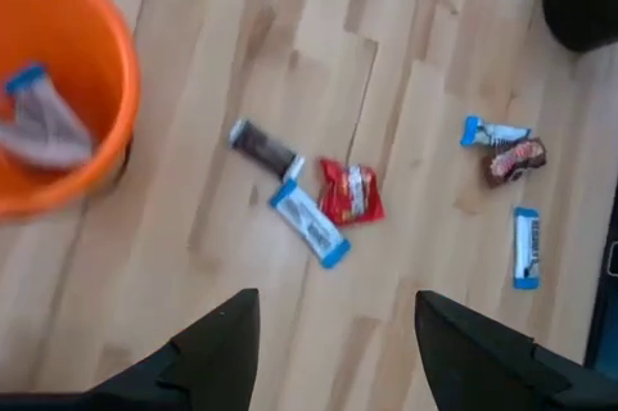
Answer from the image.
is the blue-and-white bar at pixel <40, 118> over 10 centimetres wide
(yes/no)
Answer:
no
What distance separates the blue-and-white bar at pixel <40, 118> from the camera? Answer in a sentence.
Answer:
The estimated depth of the blue-and-white bar at pixel <40, 118> from the camera is 32.3 centimetres.
